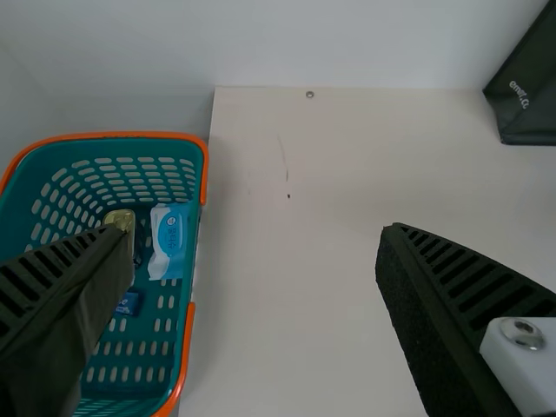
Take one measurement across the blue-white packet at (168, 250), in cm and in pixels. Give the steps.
Real size: about 12.8 cm
Opposite edges: (167, 279), (170, 204)
Size in pixels = sqrt((170 - 167)^2 + (279 - 204)^2) = 75 px
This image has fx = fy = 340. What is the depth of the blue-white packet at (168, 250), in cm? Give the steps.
Depth = focal length * real size / size in pixels = 340 * 12.8 / 75 = 58.0 cm
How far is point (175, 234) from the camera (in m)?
0.566
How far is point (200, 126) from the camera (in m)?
0.691
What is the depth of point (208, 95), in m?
0.621
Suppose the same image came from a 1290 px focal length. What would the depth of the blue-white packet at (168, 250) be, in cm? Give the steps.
Depth = focal length * real size / size in pixels = 1290 * 12.8 / 75 = 220.2 cm
